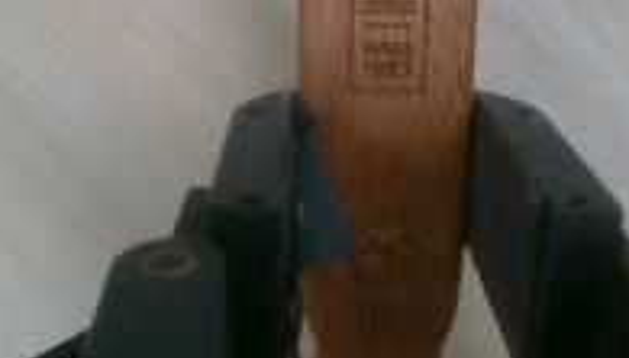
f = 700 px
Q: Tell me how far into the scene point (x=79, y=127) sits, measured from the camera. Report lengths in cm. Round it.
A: 15 cm
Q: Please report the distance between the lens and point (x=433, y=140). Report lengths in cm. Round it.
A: 9 cm
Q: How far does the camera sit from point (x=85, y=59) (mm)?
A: 150 mm
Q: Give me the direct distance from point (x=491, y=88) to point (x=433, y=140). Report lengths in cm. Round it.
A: 7 cm
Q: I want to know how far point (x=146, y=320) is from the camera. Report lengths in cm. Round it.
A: 6 cm
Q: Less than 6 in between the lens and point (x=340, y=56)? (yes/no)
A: yes
